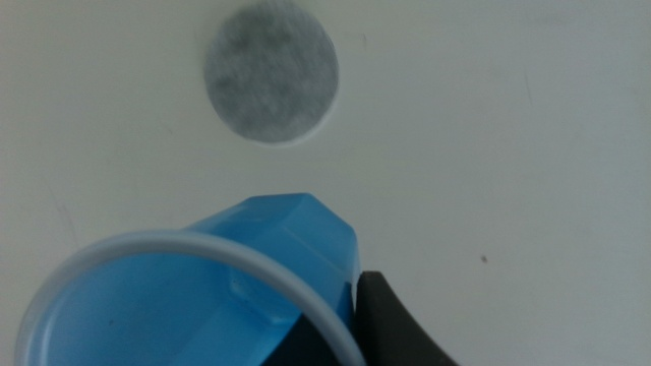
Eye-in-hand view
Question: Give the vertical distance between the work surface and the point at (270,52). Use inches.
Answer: 0.6 in

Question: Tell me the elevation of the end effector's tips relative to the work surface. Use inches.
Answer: 7.1 in

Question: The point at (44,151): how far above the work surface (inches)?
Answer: 0.0 in

